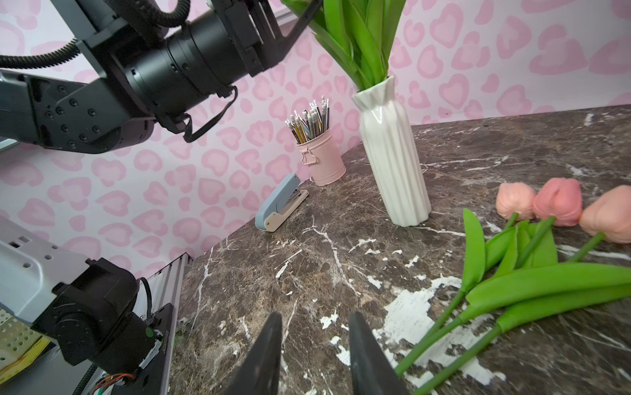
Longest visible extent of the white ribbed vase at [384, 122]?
17.8 cm.
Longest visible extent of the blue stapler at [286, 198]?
14.4 cm.
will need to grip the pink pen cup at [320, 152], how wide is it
8.6 cm.
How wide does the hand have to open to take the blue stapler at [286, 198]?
6.2 cm.
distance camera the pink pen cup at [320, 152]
53.1 cm.
